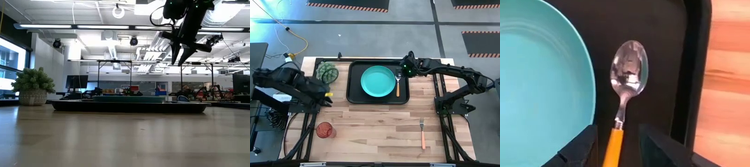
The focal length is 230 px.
1. How far must the jaws travel forward to reach the level of the spoon near [623, 101] (centimeters)?
~14.5cm.
2. Which way to the spoon near [623, 101] from the tool tip, left or right?
Right.
